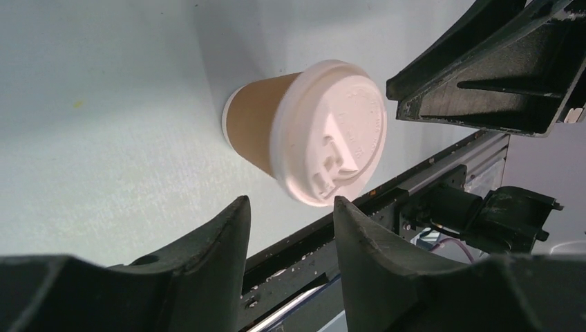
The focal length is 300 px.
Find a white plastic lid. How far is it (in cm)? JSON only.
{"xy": [328, 133], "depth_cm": 16.1}
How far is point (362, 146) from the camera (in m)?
0.184
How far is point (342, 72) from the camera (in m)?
0.161
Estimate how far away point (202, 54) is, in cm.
21.4
